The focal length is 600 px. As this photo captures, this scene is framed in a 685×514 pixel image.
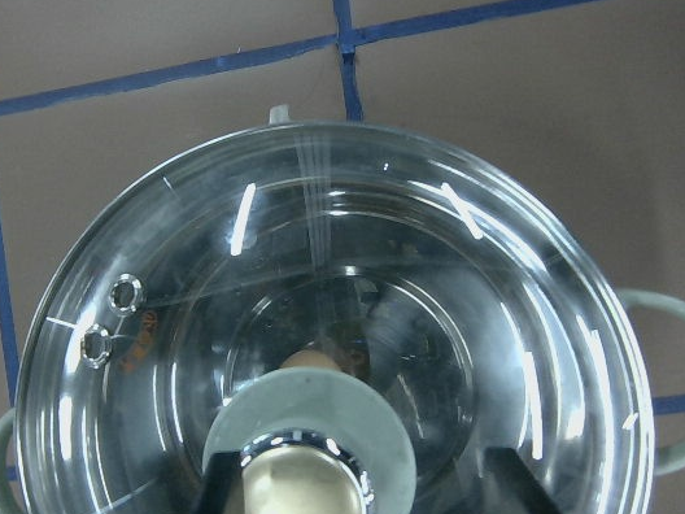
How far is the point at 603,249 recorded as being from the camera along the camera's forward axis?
34.9 cm

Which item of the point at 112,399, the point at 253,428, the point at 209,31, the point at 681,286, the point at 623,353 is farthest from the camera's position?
the point at 209,31

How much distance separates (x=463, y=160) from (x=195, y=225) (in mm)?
109

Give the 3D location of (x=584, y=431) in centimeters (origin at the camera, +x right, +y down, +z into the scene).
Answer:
(9.1, 6.6, 23.0)

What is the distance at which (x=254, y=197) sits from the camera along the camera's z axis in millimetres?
243

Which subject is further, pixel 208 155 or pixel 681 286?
pixel 681 286

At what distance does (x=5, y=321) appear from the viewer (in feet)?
1.266

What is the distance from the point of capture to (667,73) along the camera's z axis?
345 mm

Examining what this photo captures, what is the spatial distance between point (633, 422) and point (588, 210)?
15.9 centimetres

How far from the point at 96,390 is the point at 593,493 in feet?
0.649

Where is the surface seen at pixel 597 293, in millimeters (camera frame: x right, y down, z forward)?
(91, 13, 220)

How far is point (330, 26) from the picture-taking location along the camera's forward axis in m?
0.364

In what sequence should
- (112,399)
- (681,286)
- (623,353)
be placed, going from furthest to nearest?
(681,286)
(112,399)
(623,353)

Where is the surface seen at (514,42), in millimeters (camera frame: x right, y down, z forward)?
(99, -124, 353)

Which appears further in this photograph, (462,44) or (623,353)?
(462,44)

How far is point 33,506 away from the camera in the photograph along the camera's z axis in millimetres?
232

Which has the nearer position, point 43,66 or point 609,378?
point 609,378

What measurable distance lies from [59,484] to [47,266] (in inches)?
7.31

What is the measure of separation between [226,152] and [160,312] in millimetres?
74

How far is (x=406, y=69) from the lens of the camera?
0.359 metres

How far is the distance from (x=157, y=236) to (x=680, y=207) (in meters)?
0.284

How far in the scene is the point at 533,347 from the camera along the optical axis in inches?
9.39

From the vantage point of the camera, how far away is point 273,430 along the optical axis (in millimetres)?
180
